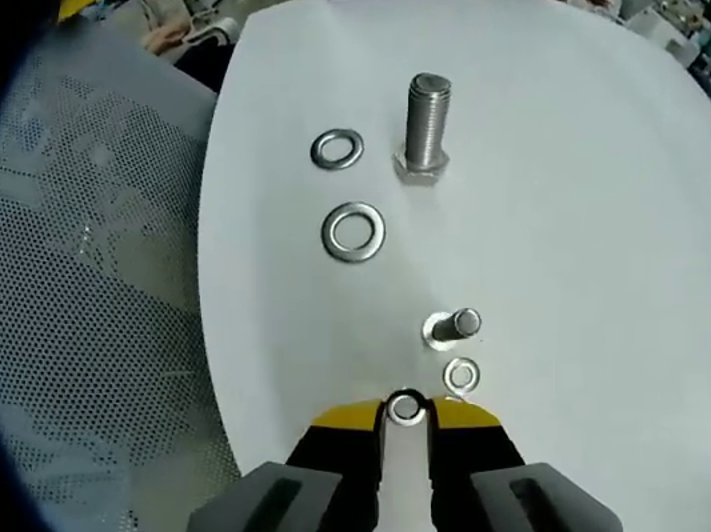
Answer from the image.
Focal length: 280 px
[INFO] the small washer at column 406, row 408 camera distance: 117mm
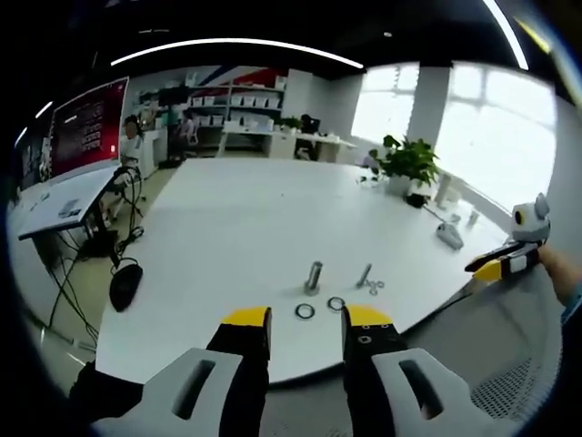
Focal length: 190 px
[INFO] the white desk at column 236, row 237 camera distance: 464mm
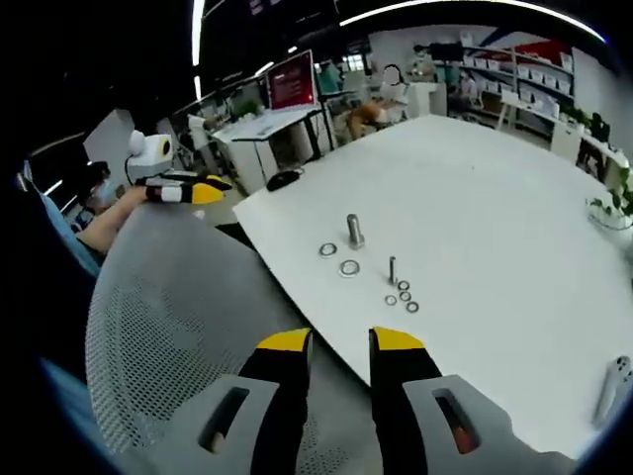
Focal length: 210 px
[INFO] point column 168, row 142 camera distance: 239mm
